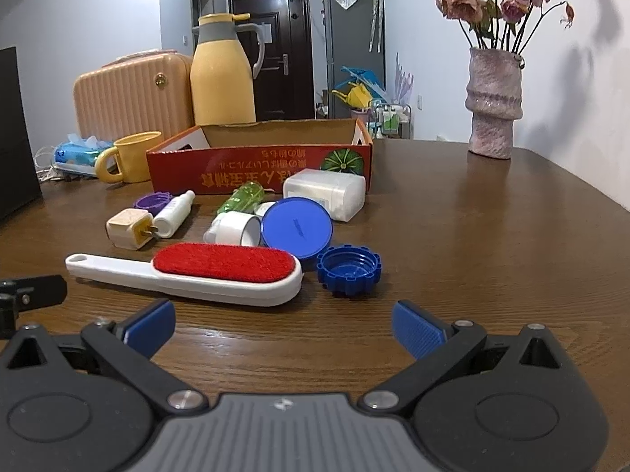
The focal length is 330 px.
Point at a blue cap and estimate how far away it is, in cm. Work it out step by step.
Position in the image: (349, 265)
Edges: (316, 268), (381, 274)
Size in pixels = sqrt((381 - 316)^2 + (274 - 268)^2) = 65 px
Physical size: about 5.3 cm
Depth = focal length * physical size / size in pixels = 330 * 5.3 / 65 = 26.9 cm
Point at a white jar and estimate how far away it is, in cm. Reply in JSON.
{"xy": [235, 227], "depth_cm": 29.4}
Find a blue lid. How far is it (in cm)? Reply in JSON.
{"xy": [296, 227], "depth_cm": 30.6}
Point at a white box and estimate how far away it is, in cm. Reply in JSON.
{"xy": [327, 192], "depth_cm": 37.3}
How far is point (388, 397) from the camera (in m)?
0.057
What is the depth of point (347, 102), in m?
2.787
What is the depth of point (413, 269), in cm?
28.7
